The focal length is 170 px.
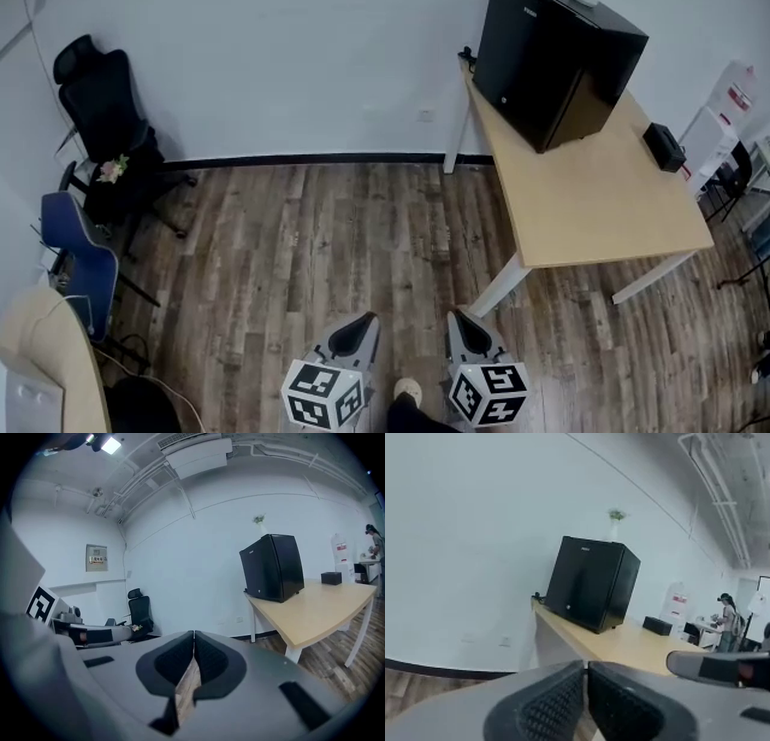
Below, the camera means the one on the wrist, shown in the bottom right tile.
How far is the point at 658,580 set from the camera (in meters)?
2.195

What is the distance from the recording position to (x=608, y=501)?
5.039ft

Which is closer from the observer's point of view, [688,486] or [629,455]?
[629,455]

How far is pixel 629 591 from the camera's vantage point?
3.668 ft

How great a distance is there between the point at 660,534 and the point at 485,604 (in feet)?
6.965

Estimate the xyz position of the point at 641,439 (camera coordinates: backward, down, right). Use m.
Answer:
(-1.589, -1.779, 0.758)

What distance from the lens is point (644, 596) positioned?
210.1 cm

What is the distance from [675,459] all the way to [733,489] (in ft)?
4.146

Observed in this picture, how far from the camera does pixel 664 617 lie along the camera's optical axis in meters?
2.373

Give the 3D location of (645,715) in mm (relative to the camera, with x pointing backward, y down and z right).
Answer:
(-58, 52, 27)

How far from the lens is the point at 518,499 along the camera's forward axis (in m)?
1.134

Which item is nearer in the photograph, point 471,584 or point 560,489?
point 471,584

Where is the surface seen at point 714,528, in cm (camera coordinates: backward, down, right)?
(-314.6, -129.2, 310.8)

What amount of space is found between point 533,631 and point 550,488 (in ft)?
3.762

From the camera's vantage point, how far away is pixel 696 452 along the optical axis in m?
1.450

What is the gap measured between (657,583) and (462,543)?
220.5 centimetres

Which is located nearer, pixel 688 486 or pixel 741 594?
pixel 688 486

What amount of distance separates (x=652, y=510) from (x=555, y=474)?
129.9 cm

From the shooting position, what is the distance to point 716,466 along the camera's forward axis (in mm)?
1509

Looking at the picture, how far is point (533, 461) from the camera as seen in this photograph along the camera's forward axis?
110.8 cm

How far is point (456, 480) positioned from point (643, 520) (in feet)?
6.031

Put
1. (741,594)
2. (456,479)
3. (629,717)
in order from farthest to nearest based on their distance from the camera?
(741,594) → (456,479) → (629,717)

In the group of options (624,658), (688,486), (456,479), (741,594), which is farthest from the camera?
(741,594)
